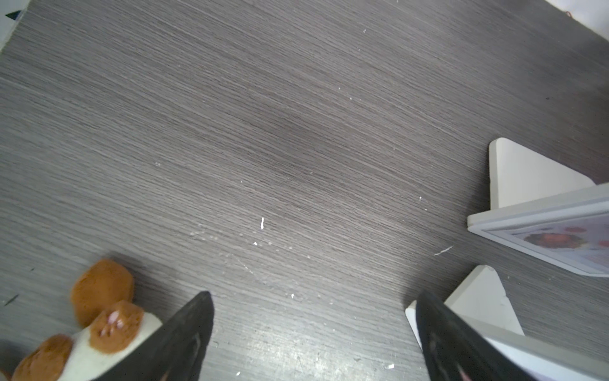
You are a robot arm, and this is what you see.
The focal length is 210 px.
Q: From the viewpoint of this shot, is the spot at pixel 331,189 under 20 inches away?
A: yes
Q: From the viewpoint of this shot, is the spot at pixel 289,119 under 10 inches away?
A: yes
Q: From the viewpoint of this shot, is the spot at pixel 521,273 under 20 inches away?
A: yes
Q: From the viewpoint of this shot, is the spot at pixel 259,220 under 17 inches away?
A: yes
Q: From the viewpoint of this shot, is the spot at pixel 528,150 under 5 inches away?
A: no
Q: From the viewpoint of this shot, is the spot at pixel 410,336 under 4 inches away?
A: no
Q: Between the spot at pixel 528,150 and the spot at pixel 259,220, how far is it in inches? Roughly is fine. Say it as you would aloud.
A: twelve inches
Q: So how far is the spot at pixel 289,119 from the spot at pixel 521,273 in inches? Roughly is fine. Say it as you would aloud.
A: twelve inches
